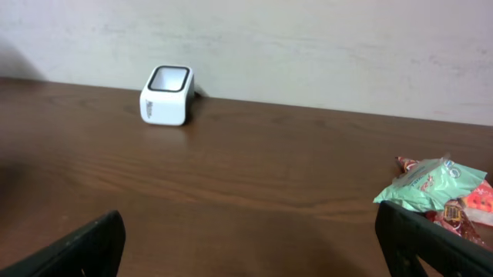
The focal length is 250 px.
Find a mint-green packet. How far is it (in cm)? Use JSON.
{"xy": [439, 181], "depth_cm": 31.7}
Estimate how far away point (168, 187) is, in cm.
34.5
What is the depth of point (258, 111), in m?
0.566
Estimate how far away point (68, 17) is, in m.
0.573
